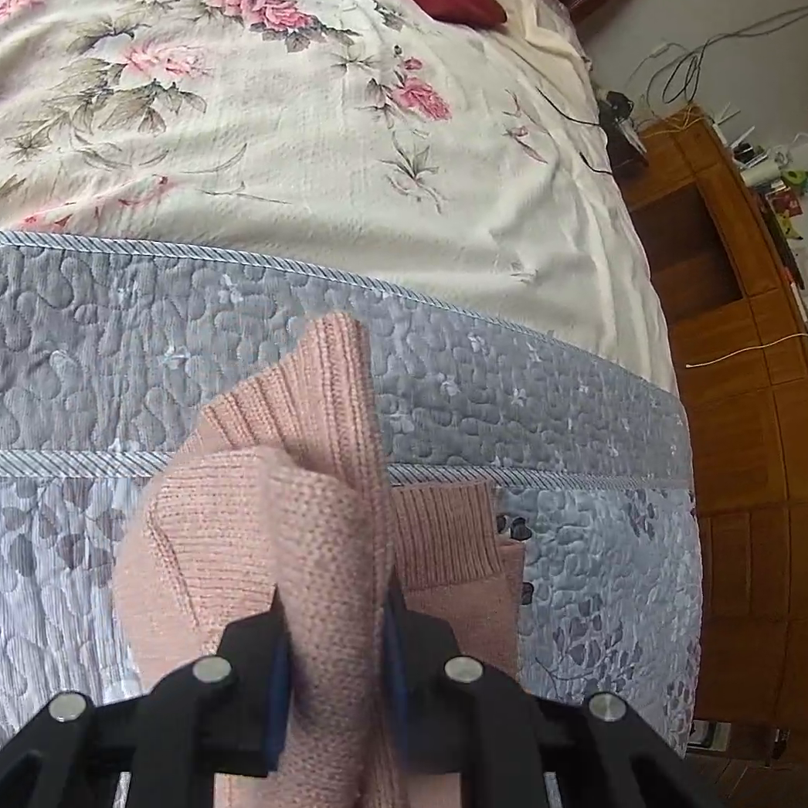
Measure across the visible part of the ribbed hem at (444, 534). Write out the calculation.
Real size ~ 7.8 cm
Edge pixels: (437, 483), (451, 584)
Size in pixels = sqrt((451 - 437)**2 + (584 - 483)**2) = 102 px
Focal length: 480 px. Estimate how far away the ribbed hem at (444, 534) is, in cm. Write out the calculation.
Depth = focal length * real size / size in pixels = 480 * 7.8 / 102 = 36.7 cm
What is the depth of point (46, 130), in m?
0.26
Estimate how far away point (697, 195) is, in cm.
121.3
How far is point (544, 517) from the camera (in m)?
0.42
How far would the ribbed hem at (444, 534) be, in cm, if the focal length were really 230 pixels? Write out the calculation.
Depth = focal length * real size / size in pixels = 230 * 7.8 / 102 = 17.6 cm
